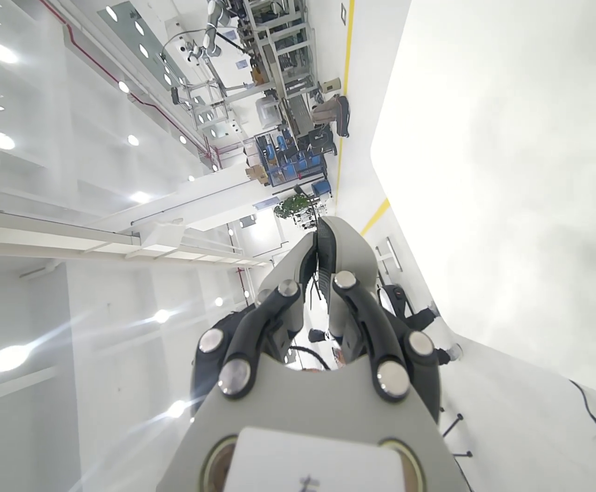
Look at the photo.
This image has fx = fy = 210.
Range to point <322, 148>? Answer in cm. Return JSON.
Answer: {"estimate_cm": 397.2}
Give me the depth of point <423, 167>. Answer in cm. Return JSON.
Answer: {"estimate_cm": 43.8}
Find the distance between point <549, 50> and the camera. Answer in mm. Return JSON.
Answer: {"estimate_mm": 192}
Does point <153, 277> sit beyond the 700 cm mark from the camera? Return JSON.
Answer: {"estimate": false}
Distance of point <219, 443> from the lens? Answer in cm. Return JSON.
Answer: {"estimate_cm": 4.8}
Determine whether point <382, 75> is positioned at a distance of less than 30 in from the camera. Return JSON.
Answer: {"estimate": false}
